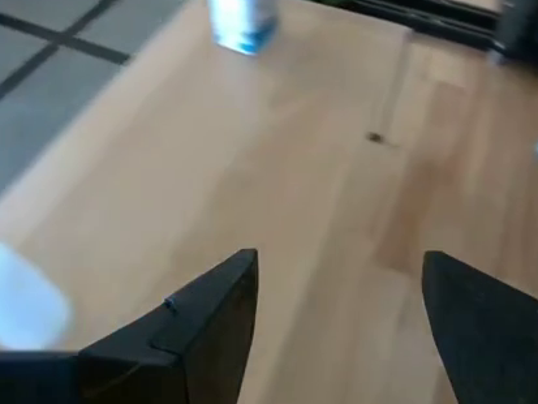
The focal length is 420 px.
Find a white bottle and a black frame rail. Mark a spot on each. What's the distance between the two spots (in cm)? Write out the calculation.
White bottle: pixel (231, 11), depth ≈ 31.3 cm
Black frame rail: pixel (439, 17), depth ≈ 61.7 cm
Offset across the image ≈ 27.9 cm
Depth offset = 61.7 − 31.3 = 30.4 cm
Total distance = √(offset across the image² + depth offset²) = √(27.9² + 30.4²) = 41.3 cm
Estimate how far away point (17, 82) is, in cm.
169.9
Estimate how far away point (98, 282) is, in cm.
23.1
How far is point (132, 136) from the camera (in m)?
0.289
